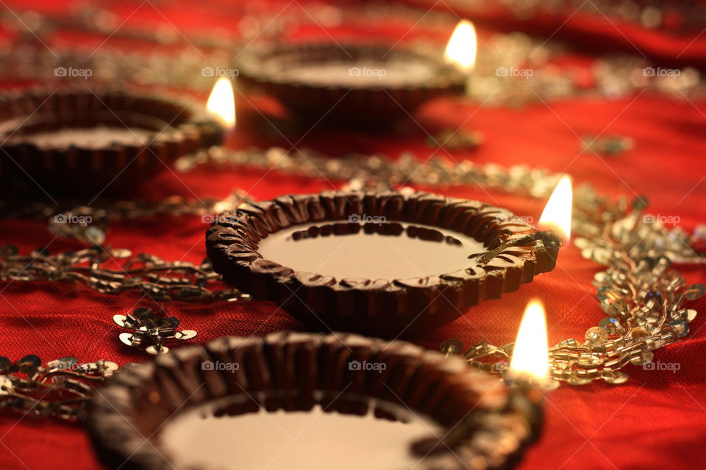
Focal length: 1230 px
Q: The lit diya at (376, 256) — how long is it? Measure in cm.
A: 7.1
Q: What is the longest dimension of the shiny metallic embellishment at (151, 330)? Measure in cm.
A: 1.8
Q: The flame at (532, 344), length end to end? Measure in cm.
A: 1.5
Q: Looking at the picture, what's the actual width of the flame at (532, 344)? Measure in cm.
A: 0.6
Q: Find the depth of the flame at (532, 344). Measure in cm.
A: 22.7
